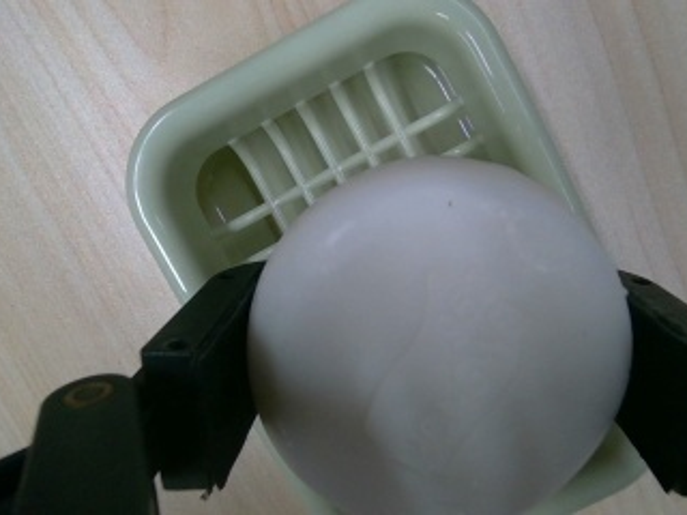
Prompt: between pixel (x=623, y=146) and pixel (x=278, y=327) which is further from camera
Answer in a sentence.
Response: I think pixel (x=623, y=146).

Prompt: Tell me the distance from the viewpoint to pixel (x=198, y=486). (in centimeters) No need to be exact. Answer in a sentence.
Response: That's 7 cm.

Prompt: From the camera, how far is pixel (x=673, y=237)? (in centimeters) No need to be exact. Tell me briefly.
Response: 12 cm.

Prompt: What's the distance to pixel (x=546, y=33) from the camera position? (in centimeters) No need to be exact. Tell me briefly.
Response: Maybe 12 cm.

